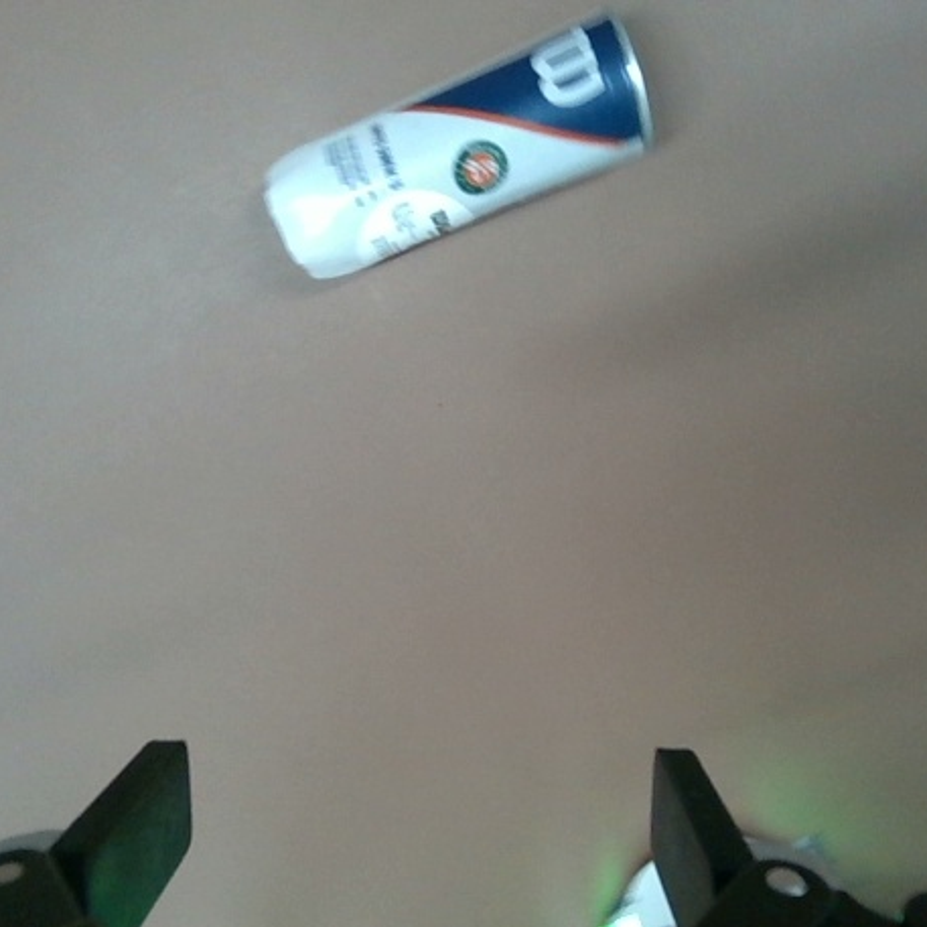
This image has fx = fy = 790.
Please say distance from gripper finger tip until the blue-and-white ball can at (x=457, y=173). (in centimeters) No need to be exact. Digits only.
35

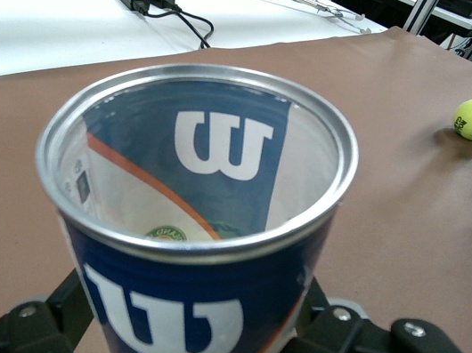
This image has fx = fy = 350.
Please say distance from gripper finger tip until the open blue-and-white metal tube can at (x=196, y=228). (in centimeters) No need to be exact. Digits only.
3

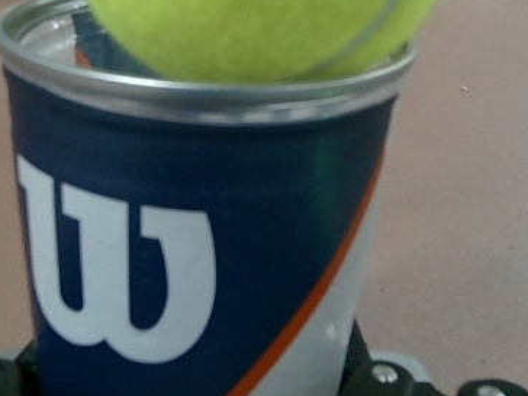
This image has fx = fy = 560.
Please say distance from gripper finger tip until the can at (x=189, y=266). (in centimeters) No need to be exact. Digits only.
9

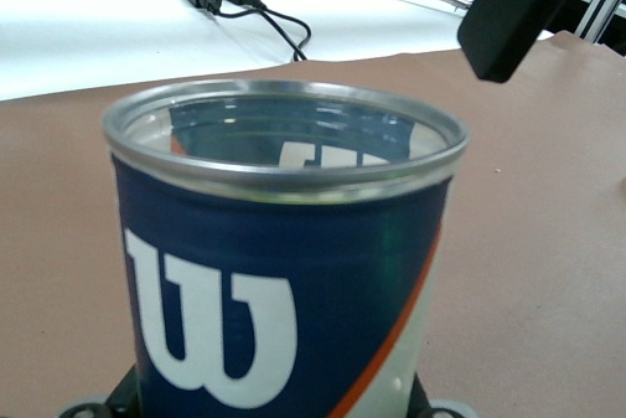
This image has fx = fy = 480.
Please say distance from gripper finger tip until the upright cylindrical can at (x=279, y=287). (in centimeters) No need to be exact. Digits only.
10

